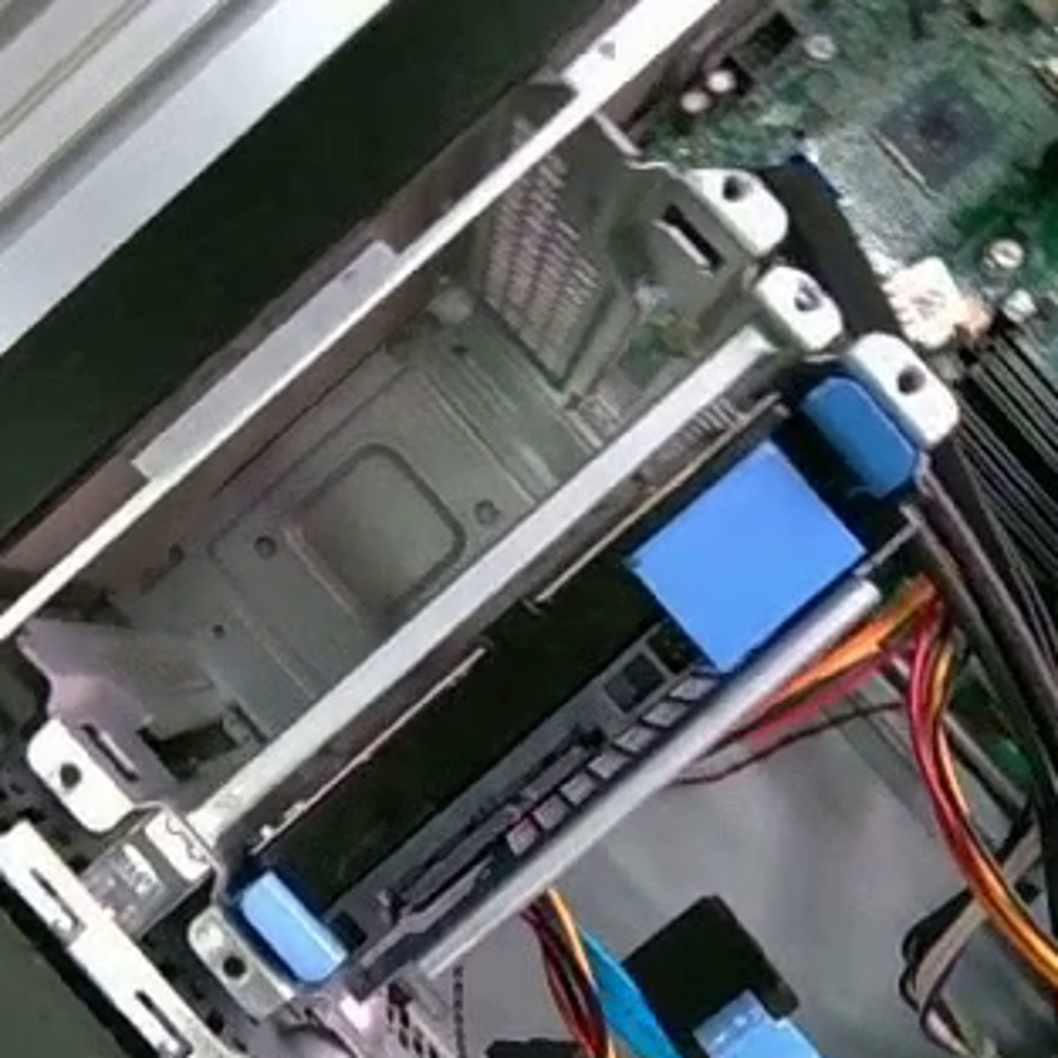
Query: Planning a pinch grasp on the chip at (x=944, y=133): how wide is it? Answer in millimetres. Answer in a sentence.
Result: The chip at (x=944, y=133) is approximately 23 millimetres in width.
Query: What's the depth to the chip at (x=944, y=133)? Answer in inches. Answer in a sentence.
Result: Seen from the camera, the chip at (x=944, y=133) lies at a depth of 12.4 inches.
